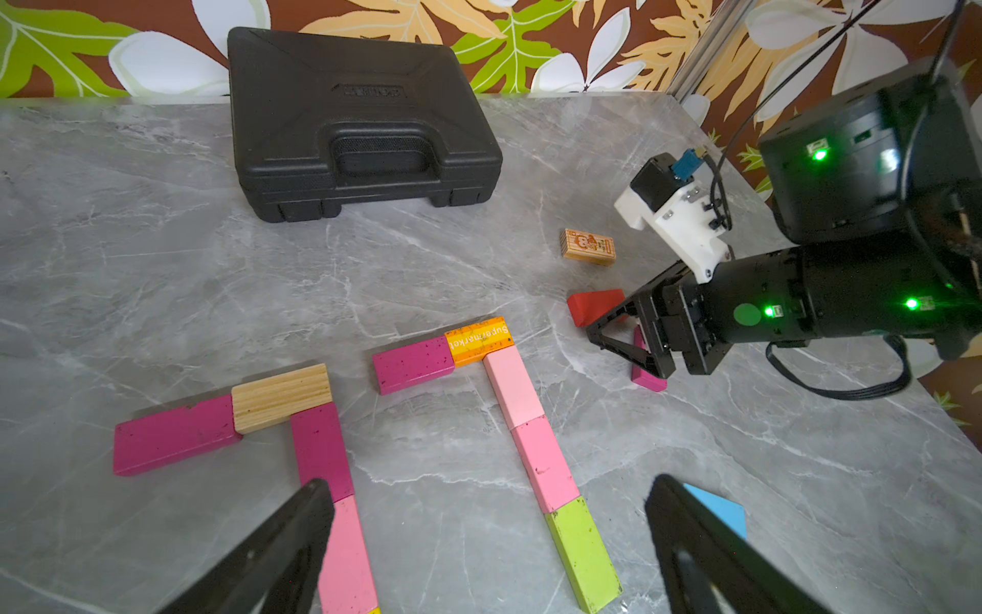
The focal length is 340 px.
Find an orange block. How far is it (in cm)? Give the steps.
Location: (478, 341)
Edge pixels: (450, 350), (509, 330)
Size in pixels = sqrt((509 - 450)^2 + (350 - 330)^2) = 62 px
True size: about 5.5 cm
Distance = focal length * true size / size in pixels = 340 * 5.5 / 62 = 30.2 cm
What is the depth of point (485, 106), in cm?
48.2
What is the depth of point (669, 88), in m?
0.685
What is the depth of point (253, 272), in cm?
29.0
